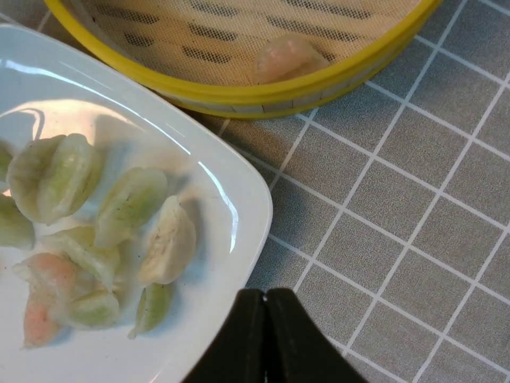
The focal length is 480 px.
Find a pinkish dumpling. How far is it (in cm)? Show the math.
Pixel: (289, 55)
Opposite edges: (255, 66), (315, 49)
Apparent size = sqrt((315 - 255)**2 + (66 - 49)**2) = 62 px
Physical size ~ 3.7 cm
Distance from the camera = focal length * physical size / apparent size = 480 * 3.7 / 62 = 28.6 cm
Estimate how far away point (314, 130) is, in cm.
32.7
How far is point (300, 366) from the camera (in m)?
0.08
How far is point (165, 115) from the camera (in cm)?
31.9
